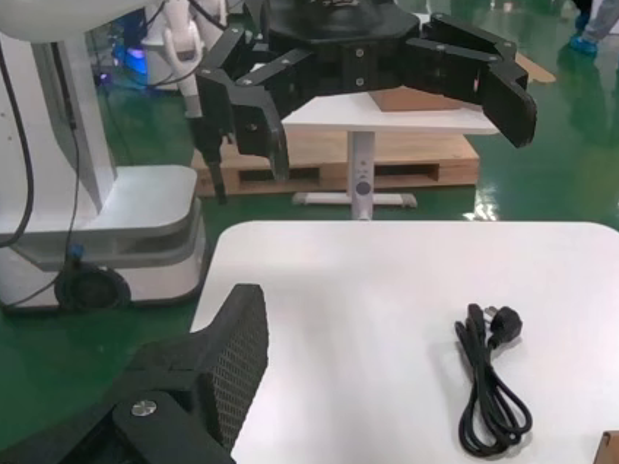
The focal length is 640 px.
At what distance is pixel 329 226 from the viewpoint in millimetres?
944

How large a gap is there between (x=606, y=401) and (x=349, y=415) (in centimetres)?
25.7

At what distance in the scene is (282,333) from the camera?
744mm

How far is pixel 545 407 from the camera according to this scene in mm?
591

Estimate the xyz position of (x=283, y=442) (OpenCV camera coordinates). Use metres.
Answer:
(-0.022, 0.199, 0.604)

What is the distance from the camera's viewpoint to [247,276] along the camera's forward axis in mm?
856

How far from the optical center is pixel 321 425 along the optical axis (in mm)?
616

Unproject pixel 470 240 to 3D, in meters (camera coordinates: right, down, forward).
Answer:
(0.227, 0.011, 0.872)

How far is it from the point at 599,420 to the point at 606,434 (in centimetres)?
8.2

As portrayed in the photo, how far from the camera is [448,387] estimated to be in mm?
635

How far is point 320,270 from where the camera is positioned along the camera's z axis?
33.34 inches

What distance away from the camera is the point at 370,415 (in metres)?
0.619

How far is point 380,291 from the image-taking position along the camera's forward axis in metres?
0.793

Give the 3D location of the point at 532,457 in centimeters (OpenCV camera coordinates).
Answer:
(20.1, 20.6, 54.4)
